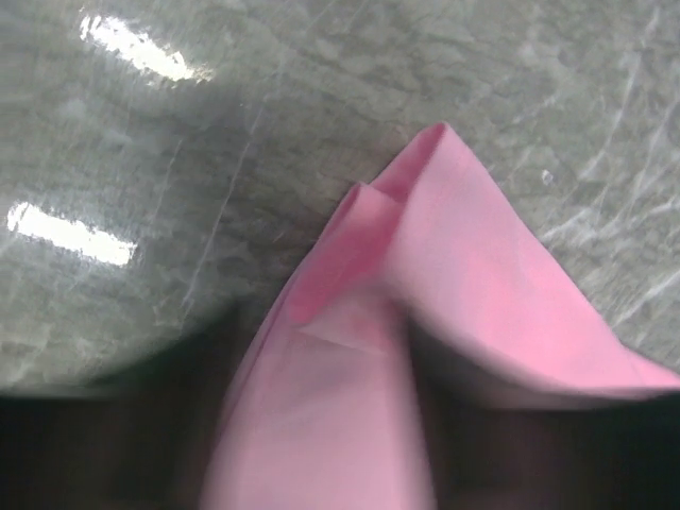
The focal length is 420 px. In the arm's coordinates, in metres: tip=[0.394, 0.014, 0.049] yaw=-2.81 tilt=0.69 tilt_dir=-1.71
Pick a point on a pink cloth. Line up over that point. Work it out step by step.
Pink cloth: at (322, 435)
Spot straight below the gripper: (298, 278)
Offset right in the picture: about 0.012 m
Offset up in the picture: about -0.086 m
Picture right, in the arm's axes = (cos(yaw), sin(yaw)) = (cos(-2.81), sin(-2.81)) = (-0.946, -0.326)
Picture up, in the arm's axes = (-sin(yaw), cos(yaw)) = (0.326, -0.946)
Move = offset right * picture right + offset up * picture up = 0.012 * (-0.946, -0.326) + (-0.086) * (0.326, -0.946) = (-0.039, 0.077) m
New position = tip + move = (0.394, 0.014) + (-0.039, 0.077) = (0.355, 0.091) m
Distance to move = sqrt((-0.039)^2 + 0.077^2) = 0.086 m
Lined up before moving (within 0.02 m)? 0.086 >= 0.02, so no
